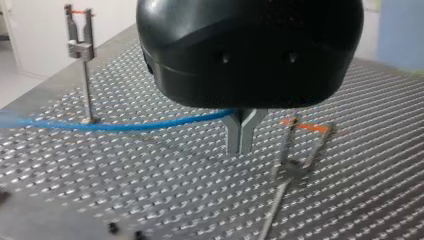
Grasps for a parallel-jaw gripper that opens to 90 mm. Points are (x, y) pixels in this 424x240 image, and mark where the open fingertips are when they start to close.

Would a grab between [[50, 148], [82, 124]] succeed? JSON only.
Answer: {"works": true}

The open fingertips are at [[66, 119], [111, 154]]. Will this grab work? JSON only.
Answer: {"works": true}

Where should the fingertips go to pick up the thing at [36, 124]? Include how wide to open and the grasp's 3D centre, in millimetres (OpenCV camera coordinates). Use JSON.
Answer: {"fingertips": [[32, 138], [81, 136]], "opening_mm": 60, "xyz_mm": [-209, 10, 404]}

